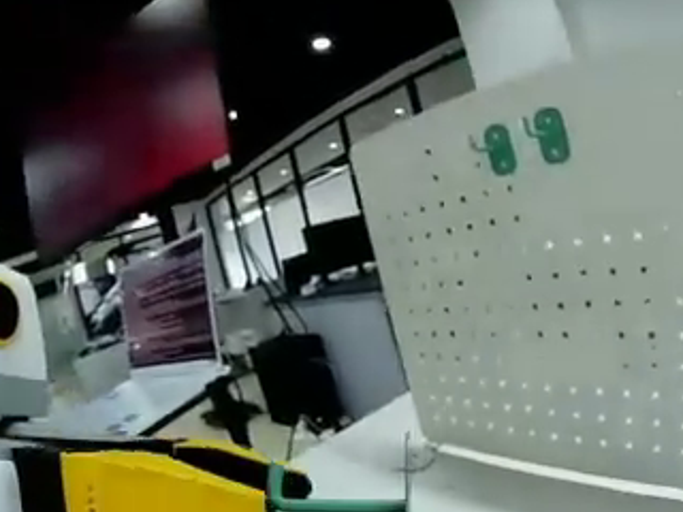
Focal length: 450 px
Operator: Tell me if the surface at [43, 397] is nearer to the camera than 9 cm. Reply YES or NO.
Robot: NO
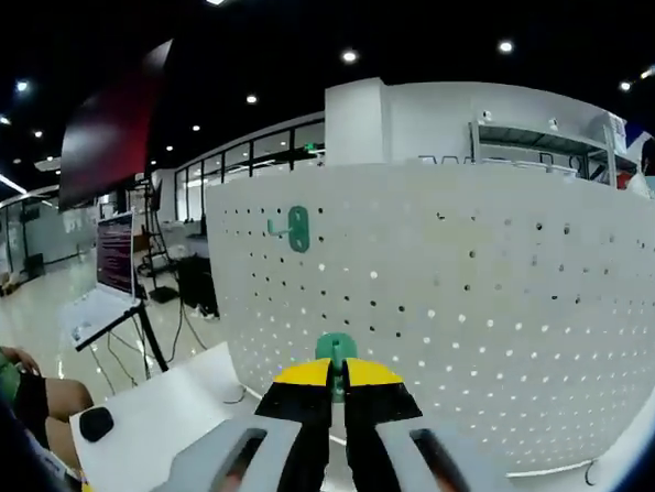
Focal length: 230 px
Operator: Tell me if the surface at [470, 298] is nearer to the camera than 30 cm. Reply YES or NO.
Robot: YES
